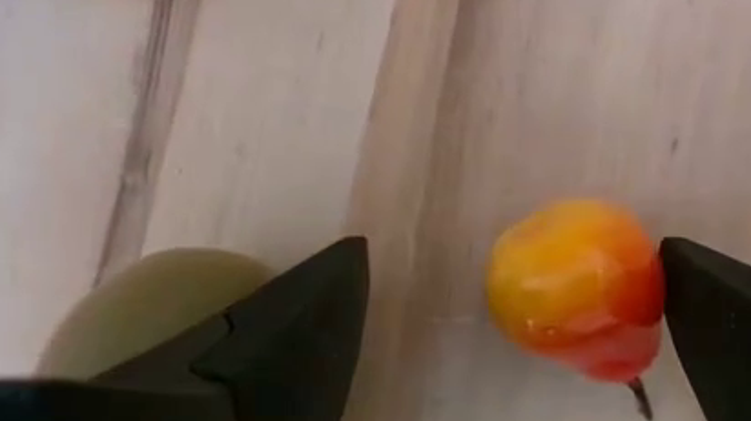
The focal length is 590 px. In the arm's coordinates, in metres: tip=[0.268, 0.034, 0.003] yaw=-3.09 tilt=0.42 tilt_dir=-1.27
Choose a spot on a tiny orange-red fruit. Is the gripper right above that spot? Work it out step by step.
Tiny orange-red fruit: pixel (575, 270)
Spot straight below the gripper: (518, 268)
Error right in the picture ≈ 0.009 m
Error up in the picture ≈ 0.002 m
Picture right, in the arm's axes = (cos(yaw), sin(yaw)) = (cos(-3.09), sin(-3.09)) = (-0.999, -0.052)
Picture up, in the arm's axes = (-sin(yaw), cos(yaw)) = (0.052, -0.999)
Move = error right × picture right + error up × picture up = 0.009 × (-0.999, -0.052) + 0.002 × (0.052, -0.999) = (-0.009, -0.002) m
Target = tip + move = (0.268, 0.034) + (-0.009, -0.002) = (0.259, 0.032) m
Distance to move = √((-0.009)² + (-0.002)²) = 0.009 m
Lined up (within 0.02 m)? 0.009 < 0.02, so yes
